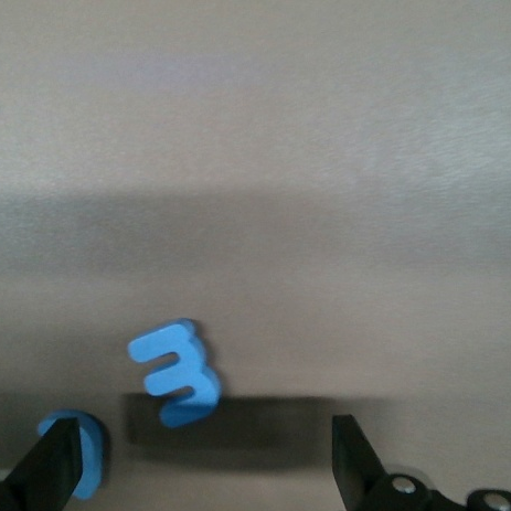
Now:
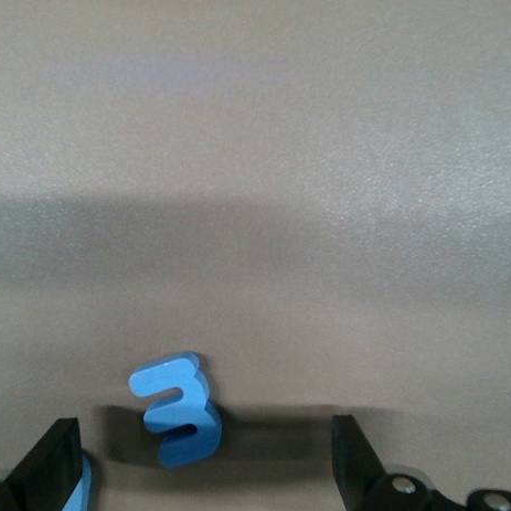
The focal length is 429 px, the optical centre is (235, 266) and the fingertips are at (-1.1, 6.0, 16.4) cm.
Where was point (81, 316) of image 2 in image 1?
[84, 295]
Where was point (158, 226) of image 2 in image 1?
[159, 214]
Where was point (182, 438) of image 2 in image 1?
[182, 400]
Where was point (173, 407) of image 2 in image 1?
[171, 372]
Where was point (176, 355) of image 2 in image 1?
[170, 322]
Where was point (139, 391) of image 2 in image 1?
[139, 357]
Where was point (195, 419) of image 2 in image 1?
[193, 381]
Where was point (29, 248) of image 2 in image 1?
[29, 230]
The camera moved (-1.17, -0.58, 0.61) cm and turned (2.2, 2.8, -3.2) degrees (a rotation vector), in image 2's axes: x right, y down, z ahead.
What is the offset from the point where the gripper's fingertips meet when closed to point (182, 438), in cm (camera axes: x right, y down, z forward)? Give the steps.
Match in image 1: (182, 400)
Lens distortion: small
Without the rotation = (182, 400) rotated by (-2.2, -2.8, 3.2) degrees = (152, 416)
Shift in x = 152 - 182 = -30 px
Pixels from centre = 152 - 235 = -83 px
Depth = (focal length · move right - pixels from centre · move ahead) / shift = (429 · (-1.17) - (-83) · 0.61) / (-30) = (-501.93 - (-50.63)) / (-30) = -451.3 / (-30) = 15.0 cm
Right of the camera = (x - centre x) · depth / focal length = (182 - 235) · 15.0 / 429 = -1.9 cm
Down from the camera = (y - centre y) · depth / focal length = (438 - 266) · 15.0 / 429 = 6.0 cm
From the fingertips = (right, down, depth) - fingertips = (-1.9, 6.0, 15.0) - (-1.1, 6.0, 16.4) = (-0.8, 0.0, -1.4) cm
Between the fingers? yes
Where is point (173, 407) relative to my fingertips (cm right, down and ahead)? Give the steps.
Match in image 1: (171, 372)
Lens distortion: small
Without the rotation = (171, 372) rotated by (-2.2, -2.8, 3.2) degrees = (142, 386)
Shift in x = 142 - 173 = -31 px
Pixels from centre = 142 - 235 = -93 px
Depth = (focal length · move right - pixels from centre · move ahead) / shift = (429 · (-1.17) - (-93) · 0.61) / (-31) = (-501.93 - (-56.73)) / (-31) = -445.2 / (-31) = 14.4 cm
Right of the camera = (x - centre x) · depth / focal length = (173 - 235) · 14.4 / 429 = -2.1 cm
Down from the camera = (y - centre y) · depth / focal length = (407 - 266) · 14.4 / 429 = 4.7 cm
From the fingertips = (right, down, depth) - fingertips = (-2.1, 4.7, 14.4) - (-1.1, 6.0, 16.4) = (-1.0, -1.3, -2.0) cm
Between the fingers? maybe
